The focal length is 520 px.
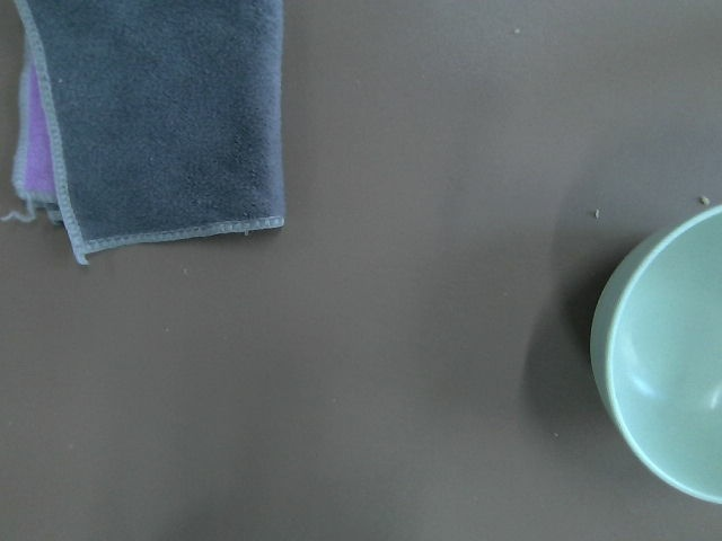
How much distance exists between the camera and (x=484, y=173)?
0.267 m

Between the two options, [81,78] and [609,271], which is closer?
[81,78]

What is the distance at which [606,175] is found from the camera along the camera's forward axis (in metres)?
0.268

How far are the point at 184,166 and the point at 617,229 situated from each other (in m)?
0.222

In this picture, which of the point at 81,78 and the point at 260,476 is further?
the point at 260,476

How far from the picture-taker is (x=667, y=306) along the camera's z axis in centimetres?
26.6

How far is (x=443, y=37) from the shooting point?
260 millimetres

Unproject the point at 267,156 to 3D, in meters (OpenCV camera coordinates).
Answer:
(-0.045, -0.054, 0.250)

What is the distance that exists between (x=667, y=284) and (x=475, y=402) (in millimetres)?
114

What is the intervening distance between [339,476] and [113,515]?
0.123 metres

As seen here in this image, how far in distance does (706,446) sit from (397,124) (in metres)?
0.219

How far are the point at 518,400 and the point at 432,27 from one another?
0.649ft

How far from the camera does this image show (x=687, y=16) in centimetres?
26.1

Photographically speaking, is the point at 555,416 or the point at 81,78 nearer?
the point at 81,78

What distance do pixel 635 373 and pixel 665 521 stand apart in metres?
0.093

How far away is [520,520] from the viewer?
0.938ft

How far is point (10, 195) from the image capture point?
0.262 meters

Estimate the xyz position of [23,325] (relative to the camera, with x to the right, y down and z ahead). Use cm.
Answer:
(-17.5, 2.9, 26.9)

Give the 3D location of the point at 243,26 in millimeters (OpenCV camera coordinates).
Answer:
(-56, -115, 246)

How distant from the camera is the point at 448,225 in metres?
0.269

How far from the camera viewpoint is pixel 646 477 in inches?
11.24
